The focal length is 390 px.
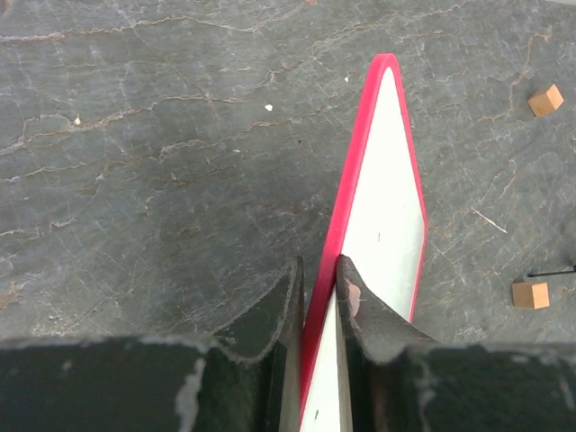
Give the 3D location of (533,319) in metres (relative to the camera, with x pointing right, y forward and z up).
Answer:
(0.322, 0.479, -0.135)

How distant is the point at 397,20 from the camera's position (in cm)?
44.7

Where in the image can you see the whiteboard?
(387, 207)

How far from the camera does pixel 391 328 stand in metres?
0.079

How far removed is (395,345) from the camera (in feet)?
0.228

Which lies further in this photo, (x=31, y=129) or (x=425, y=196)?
(x=425, y=196)

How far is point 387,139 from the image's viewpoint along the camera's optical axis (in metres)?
0.186

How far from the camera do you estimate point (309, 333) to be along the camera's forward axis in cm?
13.3

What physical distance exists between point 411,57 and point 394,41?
0.028 m

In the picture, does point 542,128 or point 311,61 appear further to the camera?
point 542,128

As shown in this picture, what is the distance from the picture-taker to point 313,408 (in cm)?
14.0

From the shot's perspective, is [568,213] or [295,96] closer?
[295,96]

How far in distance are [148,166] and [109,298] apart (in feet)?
0.348

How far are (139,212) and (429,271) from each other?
0.301 m

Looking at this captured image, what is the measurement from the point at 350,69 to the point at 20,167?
0.308 m

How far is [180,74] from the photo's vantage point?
13.54 inches

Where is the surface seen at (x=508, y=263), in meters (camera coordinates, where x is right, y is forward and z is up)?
(0.282, 0.472, -0.061)

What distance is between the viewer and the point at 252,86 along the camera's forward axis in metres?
0.368
